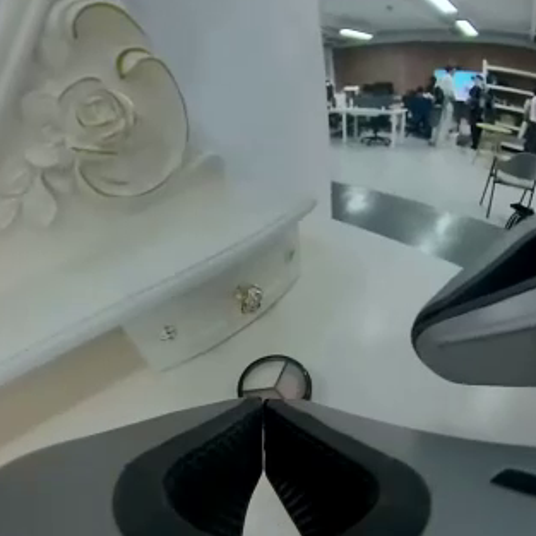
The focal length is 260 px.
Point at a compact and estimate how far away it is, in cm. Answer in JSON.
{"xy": [273, 381], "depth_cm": 17.5}
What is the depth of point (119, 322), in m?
0.135
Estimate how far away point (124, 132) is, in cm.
19.1
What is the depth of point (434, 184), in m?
2.589
